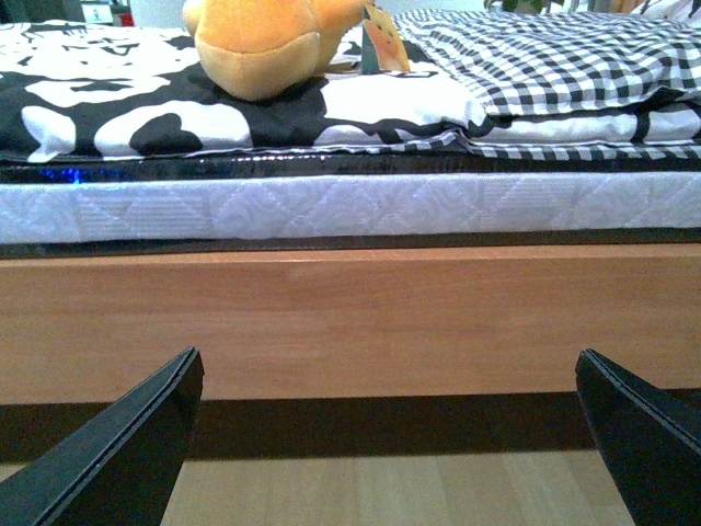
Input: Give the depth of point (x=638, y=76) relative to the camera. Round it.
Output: 14 inches
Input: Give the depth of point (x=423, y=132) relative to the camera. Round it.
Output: 13 inches
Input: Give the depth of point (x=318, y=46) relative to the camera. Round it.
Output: 14 inches
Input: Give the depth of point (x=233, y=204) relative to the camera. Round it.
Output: 13 inches
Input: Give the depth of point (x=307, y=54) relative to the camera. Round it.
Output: 14 inches
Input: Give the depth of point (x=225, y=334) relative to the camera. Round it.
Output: 15 inches
